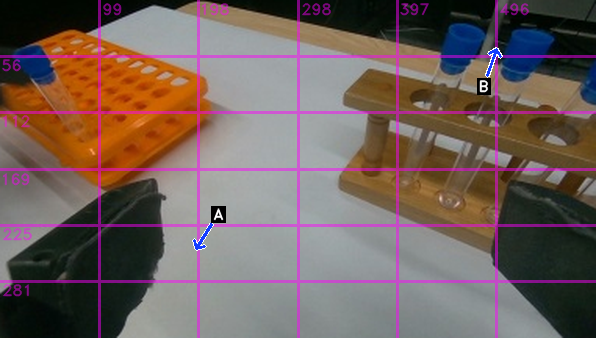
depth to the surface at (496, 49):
1621 millimetres
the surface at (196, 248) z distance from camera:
230 millimetres
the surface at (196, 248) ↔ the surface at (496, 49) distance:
1827 millimetres
